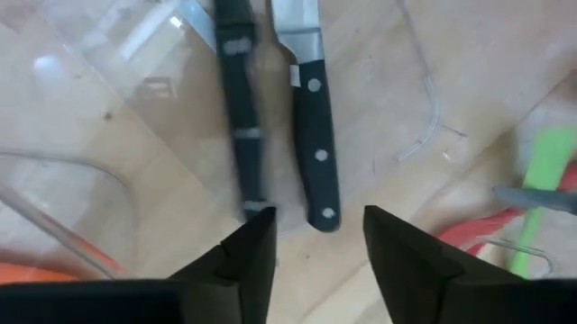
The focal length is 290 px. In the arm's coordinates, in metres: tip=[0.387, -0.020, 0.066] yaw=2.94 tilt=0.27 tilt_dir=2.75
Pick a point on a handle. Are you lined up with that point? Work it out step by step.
Handle: pixel (311, 102)
Where the gripper would land: (280, 158)
Offset right in the picture: about 0.011 m
Offset up in the picture: about 0.034 m
Picture right, in the arm's axes = (cos(yaw), sin(yaw)) = (cos(2.94), sin(2.94)) = (-0.980, 0.200)
Picture up, in the arm's axes = (-sin(yaw), cos(yaw)) = (-0.200, -0.980)
Move = offset right * picture right + offset up * picture up = 0.011 * (-0.980, 0.200) + 0.034 * (-0.200, -0.980) = (-0.018, -0.031) m
Target = tip + move = (0.387, -0.020) + (-0.018, -0.031) = (0.369, -0.051) m
Length of the move = sqrt((-0.018)^2 + (-0.031)^2) = 0.036 m
Lined up (within 0.02 m)? 0.036 >= 0.02, so no
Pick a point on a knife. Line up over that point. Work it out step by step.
Knife: pixel (317, 124)
Where the gripper would land: (280, 158)
Offset right in the picture: about 0.015 m
Offset up in the picture: about 0.023 m
Picture right, in the arm's axes = (cos(yaw), sin(yaw)) = (cos(2.94), sin(2.94)) = (-0.980, 0.200)
Picture up, in the arm's axes = (-sin(yaw), cos(yaw)) = (-0.200, -0.980)
Move = offset right * picture right + offset up * picture up = 0.015 * (-0.980, 0.200) + 0.023 * (-0.200, -0.980) = (-0.019, -0.020) m
Target = tip + move = (0.387, -0.020) + (-0.019, -0.020) = (0.368, -0.040) m
Length of the move = sqrt((-0.019)^2 + (-0.020)^2) = 0.028 m
Lined up before moving (within 0.02 m)? 0.028 >= 0.02, so no
